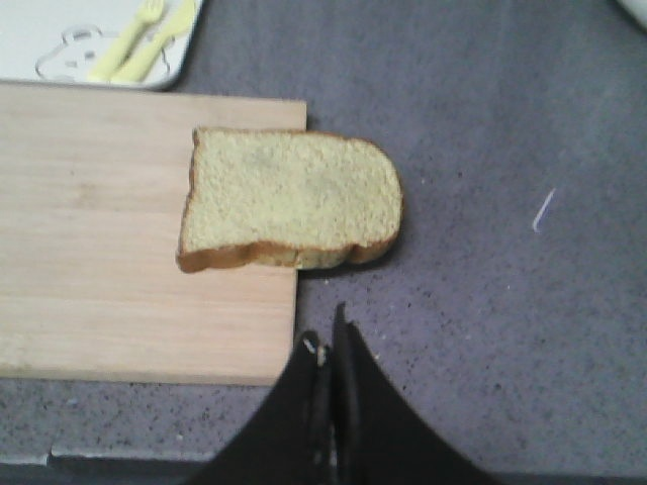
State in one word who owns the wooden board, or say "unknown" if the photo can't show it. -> Unknown
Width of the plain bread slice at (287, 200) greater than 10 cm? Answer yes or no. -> yes
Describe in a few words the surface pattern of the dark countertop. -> Speckled with small pale flecks
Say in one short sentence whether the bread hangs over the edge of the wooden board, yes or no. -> Yes, part of the bread extends past the board's right edge.
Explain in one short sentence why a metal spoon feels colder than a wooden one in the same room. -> Metal conducts heat away from your hand faster than wood does.
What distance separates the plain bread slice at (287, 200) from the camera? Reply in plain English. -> Maybe 31.9 cm.
